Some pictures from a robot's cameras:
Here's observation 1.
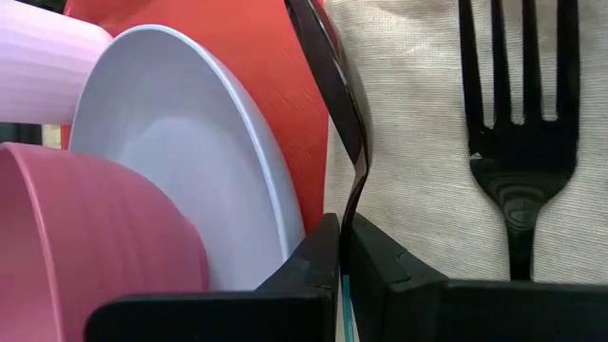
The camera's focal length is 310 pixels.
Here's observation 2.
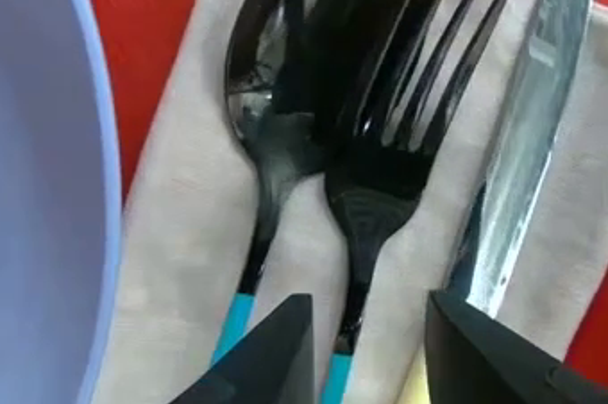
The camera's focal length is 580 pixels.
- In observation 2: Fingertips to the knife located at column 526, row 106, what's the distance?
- 6.9 centimeters
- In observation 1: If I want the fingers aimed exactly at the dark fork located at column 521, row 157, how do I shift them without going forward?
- right by 5.1 centimeters, then up by 2.8 centimeters
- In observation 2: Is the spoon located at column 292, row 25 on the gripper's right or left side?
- left
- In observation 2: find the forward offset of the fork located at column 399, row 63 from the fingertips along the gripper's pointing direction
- 4.2 centimeters
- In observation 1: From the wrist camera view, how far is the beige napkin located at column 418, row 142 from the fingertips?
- 4.0 centimeters
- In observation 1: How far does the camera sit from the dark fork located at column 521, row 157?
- 8.9 centimeters
